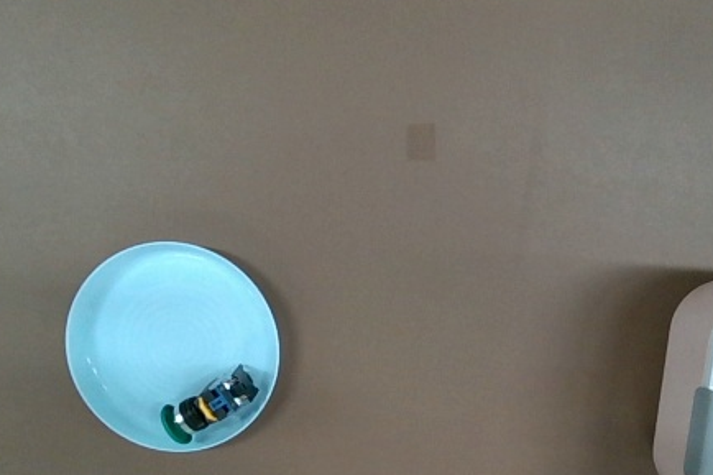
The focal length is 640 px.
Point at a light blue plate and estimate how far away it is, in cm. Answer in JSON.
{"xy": [168, 316], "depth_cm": 55.4}
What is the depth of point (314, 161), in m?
0.54
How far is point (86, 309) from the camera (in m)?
0.55
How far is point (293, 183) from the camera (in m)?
0.54
